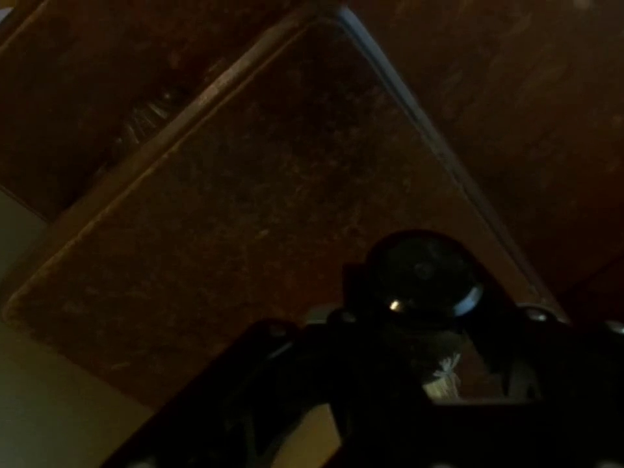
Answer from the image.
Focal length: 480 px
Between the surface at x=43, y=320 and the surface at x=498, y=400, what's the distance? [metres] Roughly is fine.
~0.24 m.

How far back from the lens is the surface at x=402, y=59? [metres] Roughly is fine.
~0.33 m.

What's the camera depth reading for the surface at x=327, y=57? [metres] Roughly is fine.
~0.21 m.

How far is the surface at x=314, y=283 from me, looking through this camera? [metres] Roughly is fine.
~0.27 m.

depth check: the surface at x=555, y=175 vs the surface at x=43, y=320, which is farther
The surface at x=555, y=175.

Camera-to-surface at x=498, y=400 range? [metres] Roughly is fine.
~0.10 m.

